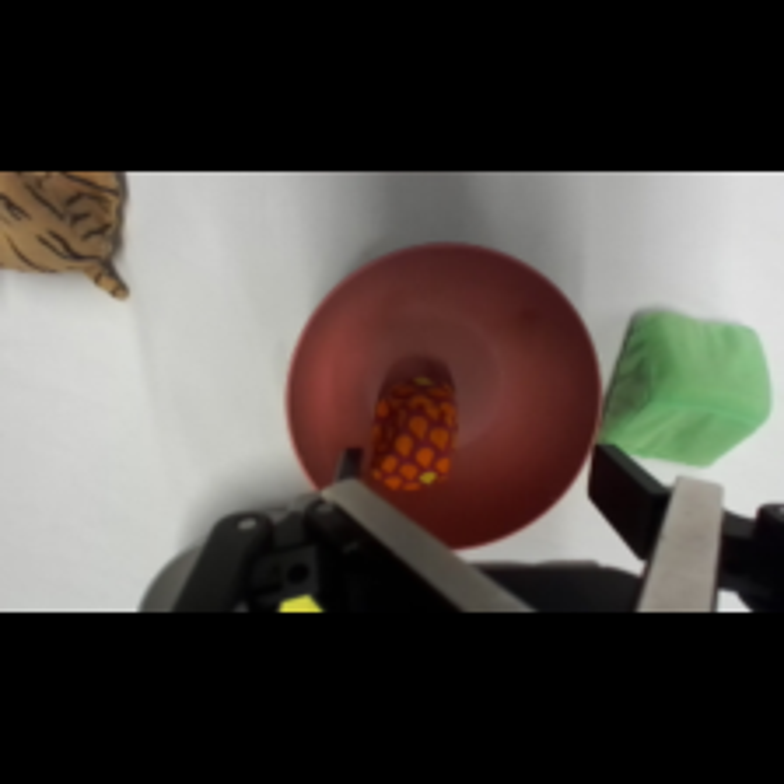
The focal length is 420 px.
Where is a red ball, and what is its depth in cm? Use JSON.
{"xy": [418, 432], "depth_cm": 25.0}
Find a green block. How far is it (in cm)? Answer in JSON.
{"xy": [691, 386], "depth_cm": 24.1}
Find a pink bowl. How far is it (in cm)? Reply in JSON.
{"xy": [509, 334], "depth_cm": 26.8}
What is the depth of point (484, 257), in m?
0.219
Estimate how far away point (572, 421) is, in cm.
25.1
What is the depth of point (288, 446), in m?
0.301
